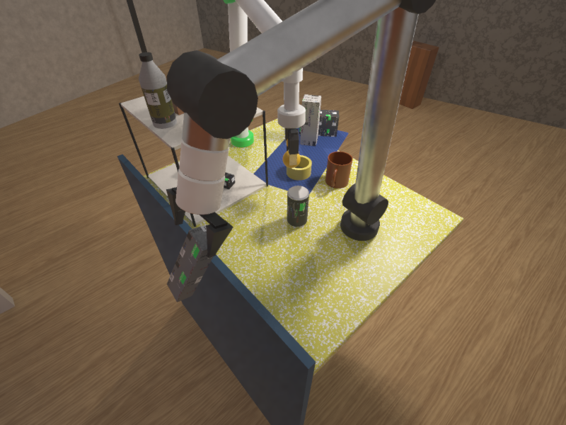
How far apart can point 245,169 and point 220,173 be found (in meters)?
0.73

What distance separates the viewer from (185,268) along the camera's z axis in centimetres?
56.5

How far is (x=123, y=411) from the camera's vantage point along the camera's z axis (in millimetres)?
1408

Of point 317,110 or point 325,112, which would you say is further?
point 325,112

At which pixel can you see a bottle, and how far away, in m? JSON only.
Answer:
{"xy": [156, 93], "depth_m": 0.790}

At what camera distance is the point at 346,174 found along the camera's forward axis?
3.574 feet

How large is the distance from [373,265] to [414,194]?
376 millimetres

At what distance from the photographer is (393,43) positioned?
0.56m

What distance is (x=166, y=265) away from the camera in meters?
1.49

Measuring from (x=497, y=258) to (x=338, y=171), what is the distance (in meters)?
1.60

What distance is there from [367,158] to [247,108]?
0.42m

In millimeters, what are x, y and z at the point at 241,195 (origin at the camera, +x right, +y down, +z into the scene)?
(-145, -61, 1087)

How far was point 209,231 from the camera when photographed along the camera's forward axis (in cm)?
48.4

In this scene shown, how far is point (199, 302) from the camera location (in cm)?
125.1

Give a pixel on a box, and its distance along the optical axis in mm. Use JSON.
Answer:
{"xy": [310, 120], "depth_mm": 1247}

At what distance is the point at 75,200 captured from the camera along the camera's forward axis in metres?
2.43

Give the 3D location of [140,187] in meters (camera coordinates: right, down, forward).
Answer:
(-0.471, -0.083, 1.024)

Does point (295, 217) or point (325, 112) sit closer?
point (295, 217)

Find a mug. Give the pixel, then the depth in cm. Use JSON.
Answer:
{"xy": [337, 171], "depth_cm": 107.3}

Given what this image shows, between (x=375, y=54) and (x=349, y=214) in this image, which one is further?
(x=349, y=214)
